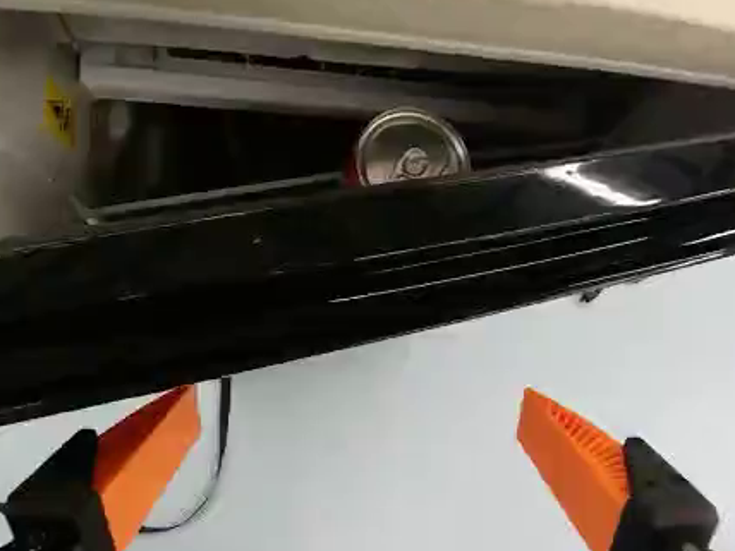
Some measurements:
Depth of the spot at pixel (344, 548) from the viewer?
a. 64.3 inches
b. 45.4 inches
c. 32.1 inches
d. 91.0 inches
c.
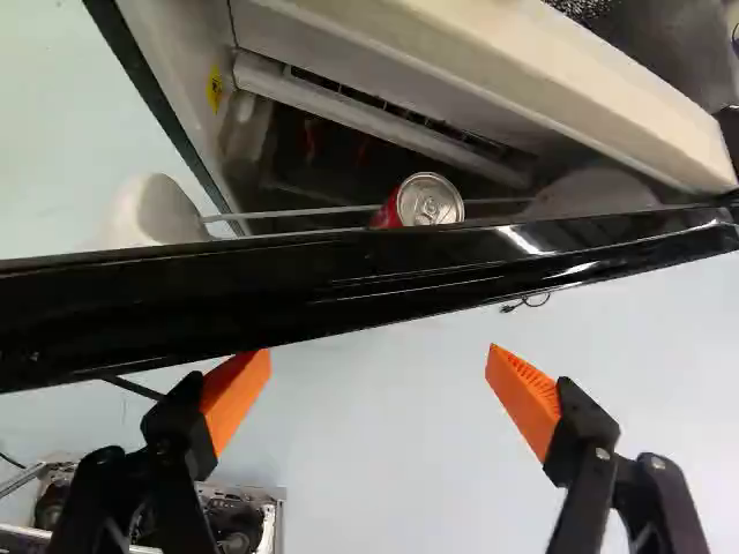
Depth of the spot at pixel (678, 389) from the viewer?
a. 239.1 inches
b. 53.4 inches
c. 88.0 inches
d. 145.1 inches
b.
